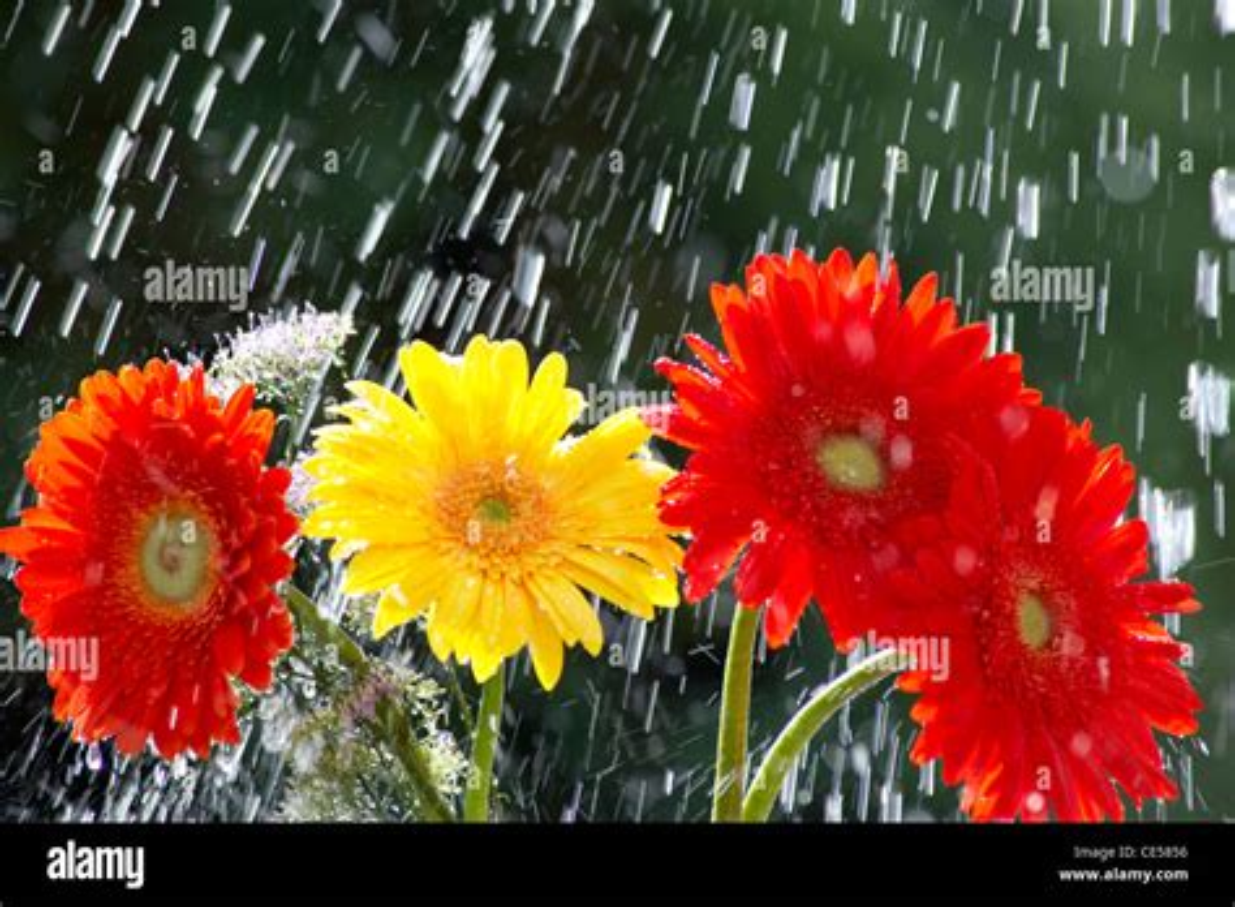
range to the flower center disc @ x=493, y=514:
635 mm
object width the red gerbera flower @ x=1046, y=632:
100 mm
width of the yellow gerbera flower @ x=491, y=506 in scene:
96 mm
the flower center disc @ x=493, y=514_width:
26 mm
